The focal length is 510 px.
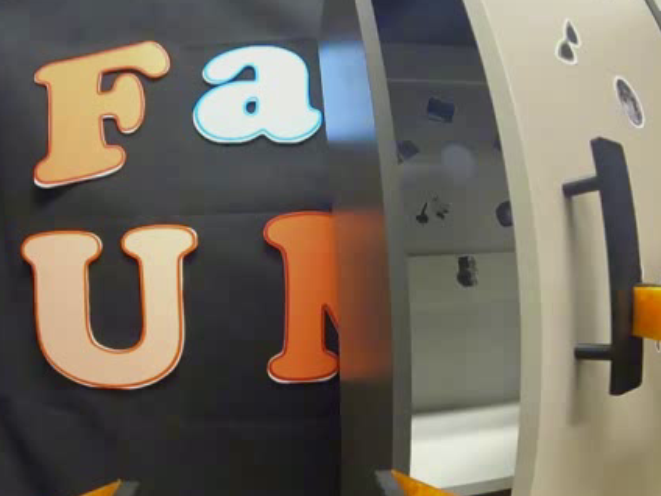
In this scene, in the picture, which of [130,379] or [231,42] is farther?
[231,42]

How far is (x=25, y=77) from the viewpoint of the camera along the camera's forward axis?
0.80 metres

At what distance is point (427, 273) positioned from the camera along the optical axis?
67.8 centimetres

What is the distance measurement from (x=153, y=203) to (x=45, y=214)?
7.90 inches

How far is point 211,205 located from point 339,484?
1.862 feet

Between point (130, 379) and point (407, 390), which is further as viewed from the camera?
point (130, 379)

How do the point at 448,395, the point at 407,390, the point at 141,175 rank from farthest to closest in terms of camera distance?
the point at 141,175, the point at 448,395, the point at 407,390

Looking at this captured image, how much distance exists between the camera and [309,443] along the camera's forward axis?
2.437 feet

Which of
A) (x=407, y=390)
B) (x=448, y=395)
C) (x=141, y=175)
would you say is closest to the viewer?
(x=407, y=390)

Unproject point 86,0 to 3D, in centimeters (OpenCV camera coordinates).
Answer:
(-50.8, -62.4, 86.5)

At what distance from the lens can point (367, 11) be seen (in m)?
0.43

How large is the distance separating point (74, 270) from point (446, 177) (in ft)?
2.01

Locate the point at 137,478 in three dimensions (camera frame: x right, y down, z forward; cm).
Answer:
(-31.0, 44.4, 70.9)

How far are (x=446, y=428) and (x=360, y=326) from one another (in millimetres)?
176

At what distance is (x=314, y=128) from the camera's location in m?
0.83

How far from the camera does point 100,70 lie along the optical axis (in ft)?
2.69

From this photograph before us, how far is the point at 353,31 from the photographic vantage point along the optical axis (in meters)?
0.46

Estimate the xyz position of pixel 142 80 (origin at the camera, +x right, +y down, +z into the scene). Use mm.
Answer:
(-339, -358, 828)

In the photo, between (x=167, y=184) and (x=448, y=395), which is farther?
(x=167, y=184)

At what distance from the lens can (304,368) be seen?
748 millimetres

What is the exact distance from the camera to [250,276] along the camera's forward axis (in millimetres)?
767

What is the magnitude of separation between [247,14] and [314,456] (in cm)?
94.0

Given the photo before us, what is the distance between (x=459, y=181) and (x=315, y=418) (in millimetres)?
467
